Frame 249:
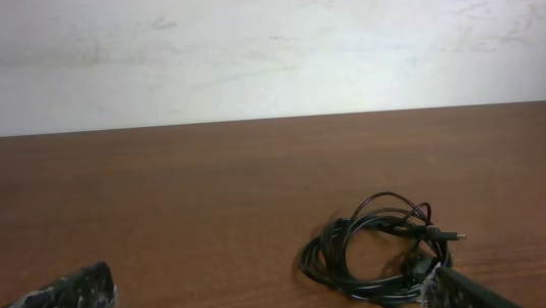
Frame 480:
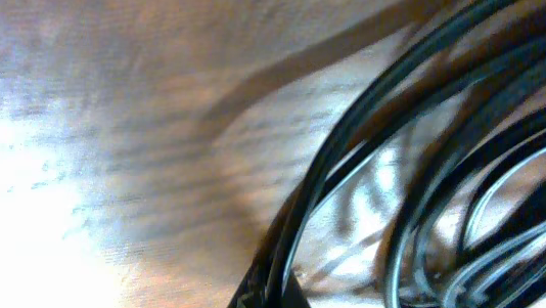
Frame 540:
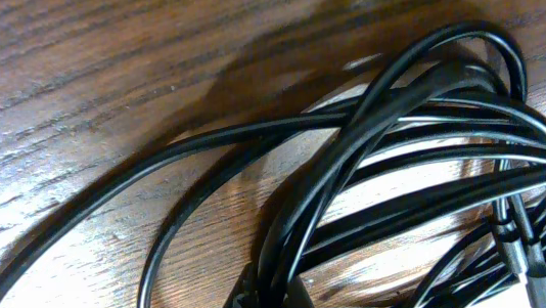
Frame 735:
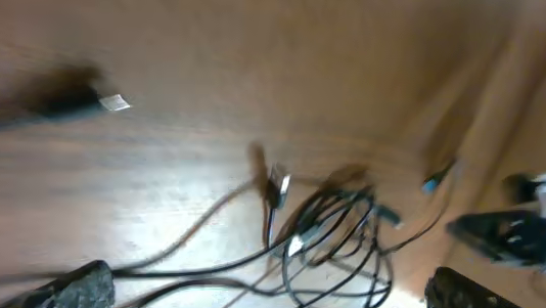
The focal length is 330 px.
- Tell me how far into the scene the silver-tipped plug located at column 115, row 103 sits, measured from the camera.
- 0.123 m
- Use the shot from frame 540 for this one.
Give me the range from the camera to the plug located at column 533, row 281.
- 0.109 m
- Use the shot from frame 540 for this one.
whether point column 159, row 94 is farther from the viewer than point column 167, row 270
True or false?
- false
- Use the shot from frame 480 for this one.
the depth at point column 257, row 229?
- 0.083 m
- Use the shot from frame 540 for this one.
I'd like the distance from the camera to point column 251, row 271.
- 0.088 m
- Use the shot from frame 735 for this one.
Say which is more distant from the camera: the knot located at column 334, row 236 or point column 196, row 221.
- the knot located at column 334, row 236
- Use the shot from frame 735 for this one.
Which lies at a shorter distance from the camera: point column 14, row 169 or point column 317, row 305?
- point column 14, row 169
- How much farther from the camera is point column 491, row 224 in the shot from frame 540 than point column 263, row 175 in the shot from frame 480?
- 0.037 m
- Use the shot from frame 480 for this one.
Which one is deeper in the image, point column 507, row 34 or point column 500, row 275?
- point column 500, row 275
